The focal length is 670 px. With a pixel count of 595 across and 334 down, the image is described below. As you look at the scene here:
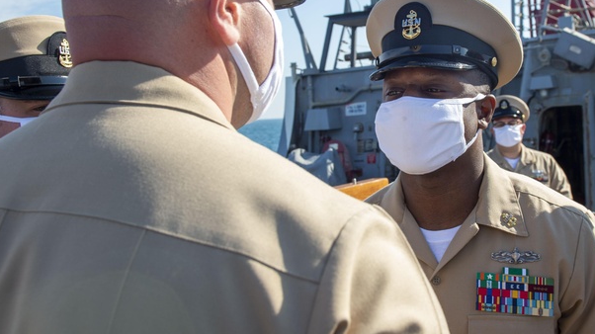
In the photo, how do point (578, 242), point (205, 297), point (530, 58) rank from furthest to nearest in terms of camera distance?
point (530, 58)
point (578, 242)
point (205, 297)

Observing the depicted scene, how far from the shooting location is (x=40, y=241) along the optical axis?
0.89 m

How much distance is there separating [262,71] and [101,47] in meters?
0.26

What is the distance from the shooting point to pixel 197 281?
83cm

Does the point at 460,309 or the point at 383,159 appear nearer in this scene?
the point at 460,309

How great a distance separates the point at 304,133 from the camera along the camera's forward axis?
1114 centimetres

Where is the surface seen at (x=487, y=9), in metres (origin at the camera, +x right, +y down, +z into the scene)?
(0.71, -0.59, 2.43)

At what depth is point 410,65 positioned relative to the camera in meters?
2.39

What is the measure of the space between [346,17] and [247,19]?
1046 cm

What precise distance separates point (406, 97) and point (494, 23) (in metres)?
0.44

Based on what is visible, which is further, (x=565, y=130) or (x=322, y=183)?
(x=565, y=130)

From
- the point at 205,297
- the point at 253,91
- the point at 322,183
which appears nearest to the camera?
the point at 205,297

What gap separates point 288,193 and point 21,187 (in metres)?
0.36

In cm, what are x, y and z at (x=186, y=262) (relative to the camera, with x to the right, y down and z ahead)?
(-13, 11, 84)

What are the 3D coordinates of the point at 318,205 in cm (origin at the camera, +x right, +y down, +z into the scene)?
(3, 5, 89)

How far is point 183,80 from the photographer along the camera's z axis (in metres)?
1.03

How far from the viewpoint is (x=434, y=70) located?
2.40 metres

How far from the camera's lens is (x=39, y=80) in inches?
98.8

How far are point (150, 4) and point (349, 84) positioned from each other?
31.5 feet

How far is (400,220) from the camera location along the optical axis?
2.39 meters

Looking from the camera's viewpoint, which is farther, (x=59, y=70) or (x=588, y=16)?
(x=588, y=16)

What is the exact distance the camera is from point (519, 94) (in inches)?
322

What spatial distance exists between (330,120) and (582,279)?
8.50 metres
